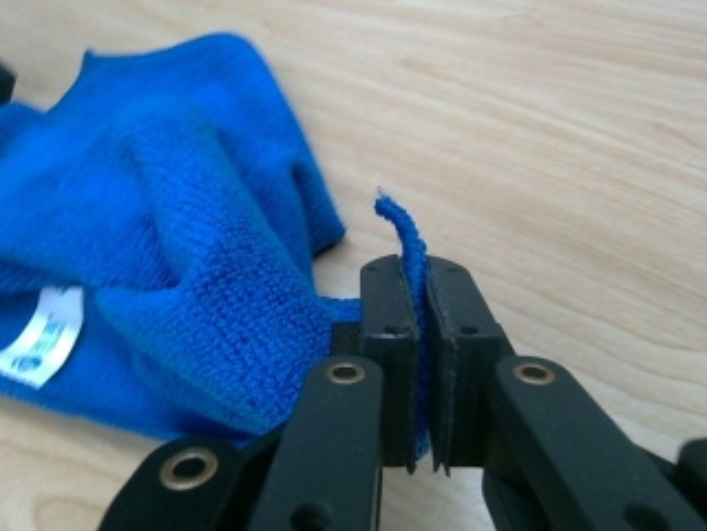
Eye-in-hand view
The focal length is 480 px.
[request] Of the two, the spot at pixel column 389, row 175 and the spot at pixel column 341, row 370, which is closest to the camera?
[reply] The spot at pixel column 341, row 370.
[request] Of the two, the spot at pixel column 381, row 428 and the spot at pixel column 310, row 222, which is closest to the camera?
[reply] The spot at pixel column 381, row 428.
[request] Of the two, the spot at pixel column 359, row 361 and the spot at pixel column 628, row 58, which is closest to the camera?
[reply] The spot at pixel column 359, row 361.
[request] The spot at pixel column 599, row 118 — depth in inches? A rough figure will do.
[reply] 8 inches.
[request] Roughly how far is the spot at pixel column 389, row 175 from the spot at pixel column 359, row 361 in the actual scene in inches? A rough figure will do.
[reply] 5 inches.
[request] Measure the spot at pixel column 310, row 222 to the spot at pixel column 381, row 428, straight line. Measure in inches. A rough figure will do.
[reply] 5 inches.
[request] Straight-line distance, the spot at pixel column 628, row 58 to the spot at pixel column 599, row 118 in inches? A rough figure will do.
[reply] 2 inches.
